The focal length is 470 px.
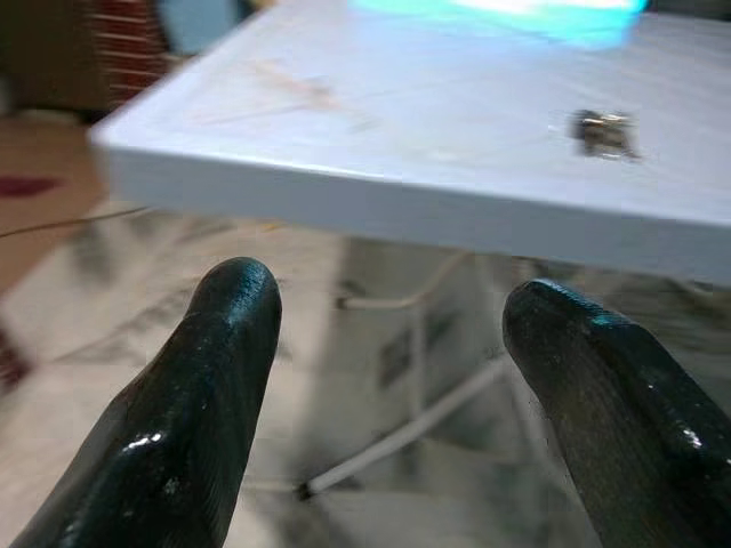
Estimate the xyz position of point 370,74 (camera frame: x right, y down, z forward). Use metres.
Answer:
(0.003, -0.177, 0.413)

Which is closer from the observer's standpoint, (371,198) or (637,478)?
(637,478)

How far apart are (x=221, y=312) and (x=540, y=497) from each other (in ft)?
3.12

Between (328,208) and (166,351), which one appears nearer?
(166,351)

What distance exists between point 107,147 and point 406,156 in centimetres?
17.6

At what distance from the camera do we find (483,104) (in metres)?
0.38

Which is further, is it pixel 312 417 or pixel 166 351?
pixel 312 417

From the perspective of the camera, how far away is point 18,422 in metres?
0.89

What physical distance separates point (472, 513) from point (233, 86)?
809 millimetres

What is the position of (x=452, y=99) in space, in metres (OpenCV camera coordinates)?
(0.070, -0.142, 0.379)

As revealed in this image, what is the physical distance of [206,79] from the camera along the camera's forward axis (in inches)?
14.54

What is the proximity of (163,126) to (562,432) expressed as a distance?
0.29 metres

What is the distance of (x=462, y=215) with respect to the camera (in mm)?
264

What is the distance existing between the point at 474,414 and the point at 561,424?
0.93 m

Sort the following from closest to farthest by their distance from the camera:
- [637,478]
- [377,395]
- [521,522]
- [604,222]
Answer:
[637,478], [604,222], [521,522], [377,395]

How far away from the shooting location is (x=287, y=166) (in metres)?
0.27

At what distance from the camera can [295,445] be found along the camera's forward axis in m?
0.89

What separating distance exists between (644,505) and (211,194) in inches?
10.25

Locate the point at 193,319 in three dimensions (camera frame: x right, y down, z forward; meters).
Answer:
(-0.029, 0.008, 0.076)

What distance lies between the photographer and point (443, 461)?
891 millimetres

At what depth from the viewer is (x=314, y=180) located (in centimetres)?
26.4

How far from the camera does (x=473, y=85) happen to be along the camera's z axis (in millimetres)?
417

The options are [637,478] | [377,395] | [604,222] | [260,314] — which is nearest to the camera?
[637,478]
